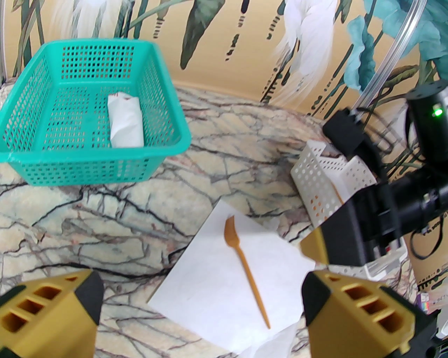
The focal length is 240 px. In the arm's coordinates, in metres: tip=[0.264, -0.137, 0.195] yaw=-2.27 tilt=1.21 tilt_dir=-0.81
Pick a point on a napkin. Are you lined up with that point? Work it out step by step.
Napkin: pixel (205, 293)
Going straight down, the gripper lands at: (148, 315)
Error right in the picture ≈ 0.070 m
Error up in the picture ≈ 0.033 m
Picture right, in the arm's axes = (cos(yaw), sin(yaw)) = (cos(-2.27), sin(-2.27)) = (-0.644, -0.765)
Picture up, in the arm's axes = (-sin(yaw), cos(yaw)) = (0.765, -0.644)
Move = error right × picture right + error up × picture up = 0.070 × (-0.644, -0.765) + 0.033 × (0.765, -0.644) = (-0.020, -0.075) m
Target = tip + move = (0.264, -0.137) + (-0.020, -0.075) = (0.244, -0.212) m
Length of the move = √((-0.020)² + (-0.075)²) = 0.078 m
Lined up (within 0.02 m)? 0.078 ≥ 0.02, so no
